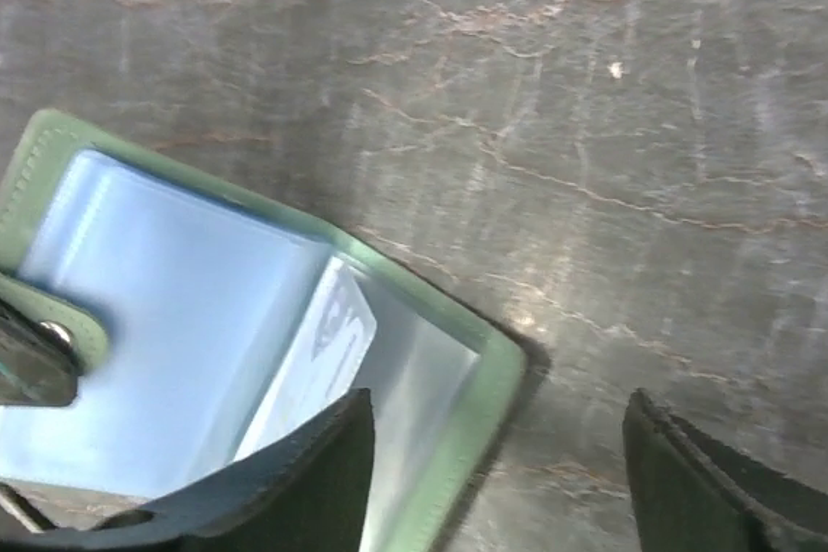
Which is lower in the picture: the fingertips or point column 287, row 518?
Point column 287, row 518 is lower in the picture.

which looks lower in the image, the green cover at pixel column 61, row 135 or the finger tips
In the image, the finger tips appear lower than the green cover at pixel column 61, row 135.

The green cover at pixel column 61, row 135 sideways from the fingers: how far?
It's 9.9 centimeters left.

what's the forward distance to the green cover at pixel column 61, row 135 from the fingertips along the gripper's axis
About 4.1 centimeters along the axis.

